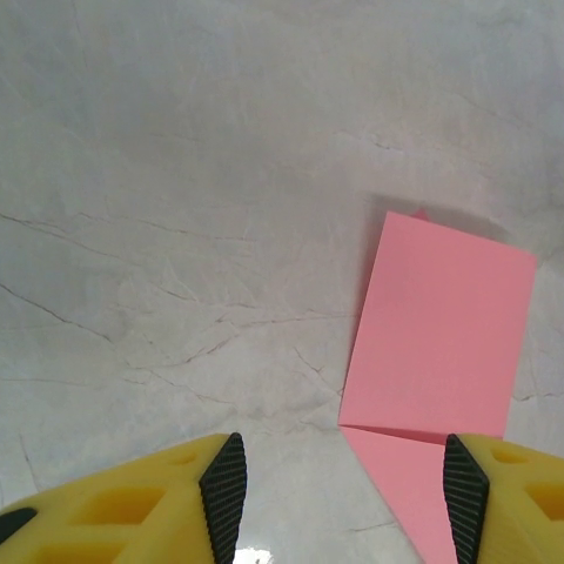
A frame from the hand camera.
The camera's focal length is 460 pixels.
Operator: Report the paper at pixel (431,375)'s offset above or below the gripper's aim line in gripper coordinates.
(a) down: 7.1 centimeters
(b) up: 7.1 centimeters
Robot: (a)
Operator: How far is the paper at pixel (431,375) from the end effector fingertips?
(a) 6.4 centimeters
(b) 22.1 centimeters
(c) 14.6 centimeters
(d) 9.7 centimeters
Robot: (c)
